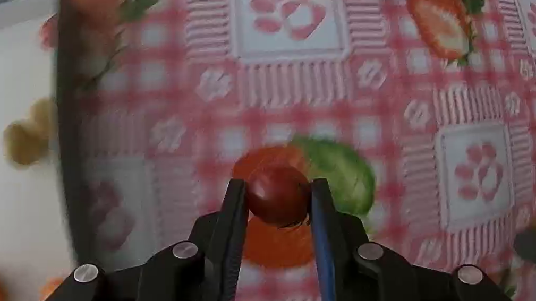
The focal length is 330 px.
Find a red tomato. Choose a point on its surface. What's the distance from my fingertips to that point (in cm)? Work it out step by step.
Where the fingertips would meet: pixel (278, 189), depth ≈ 13.1 cm
Red tomato: pixel (277, 190), depth ≈ 10.7 cm
Forward = object depth − fingertip depth = 10.7 − 13.1 = -2.4 cm
Right of the fingertips ≈ 0.0 cm
Down from the fingertips ≈ -0.6 cm
Total distance = √(forward² + right² + down²) = √((-2.4)² + 0.0² + (-0.6)²) = 2.5 cm
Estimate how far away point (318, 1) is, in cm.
21.6
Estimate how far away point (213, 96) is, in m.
0.196
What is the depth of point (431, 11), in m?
0.225
